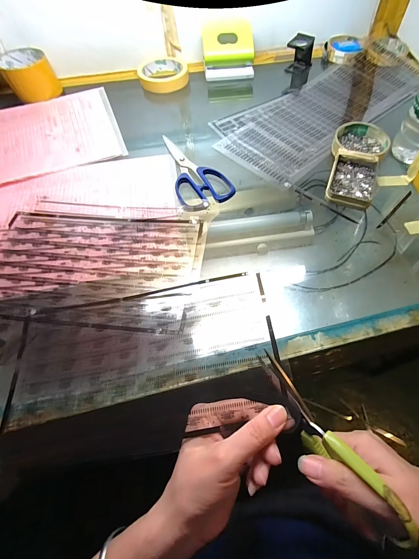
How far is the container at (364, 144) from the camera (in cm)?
42.1
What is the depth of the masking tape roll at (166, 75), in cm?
53.8
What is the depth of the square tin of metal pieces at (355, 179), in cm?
38.6
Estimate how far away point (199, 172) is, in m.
0.393
